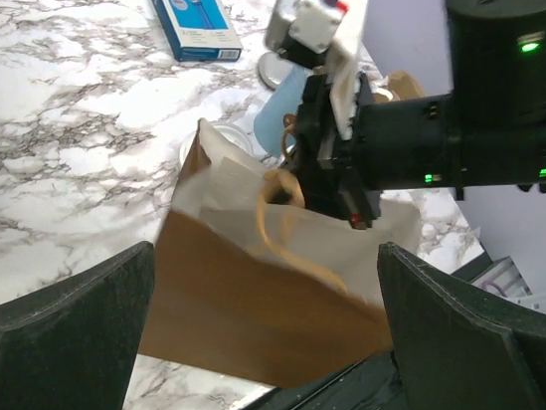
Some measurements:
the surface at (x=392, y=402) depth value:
55 cm
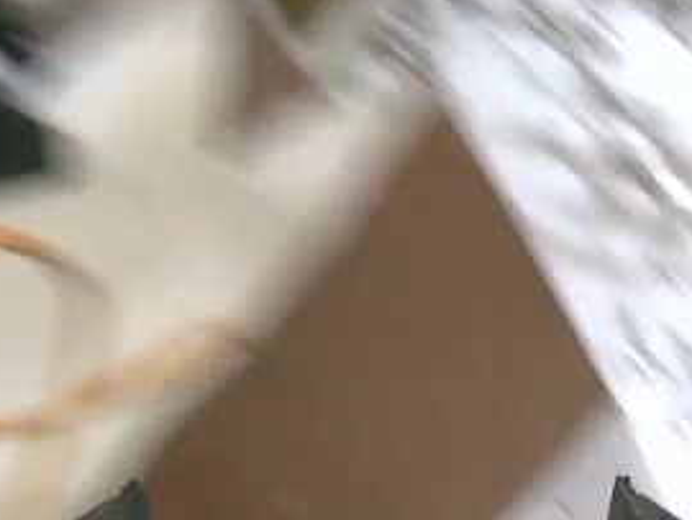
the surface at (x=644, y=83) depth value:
50 cm
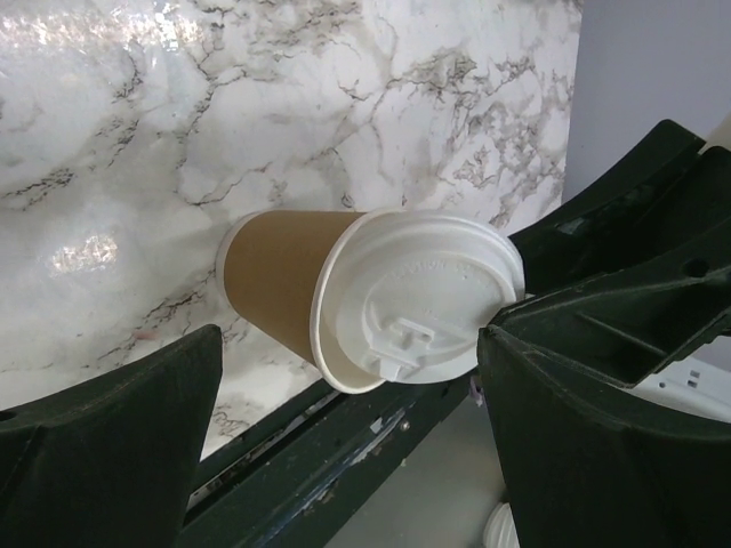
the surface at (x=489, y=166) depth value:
47 cm
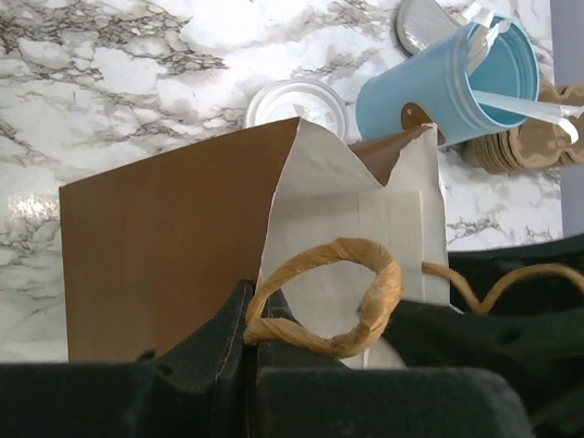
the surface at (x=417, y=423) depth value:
3 cm
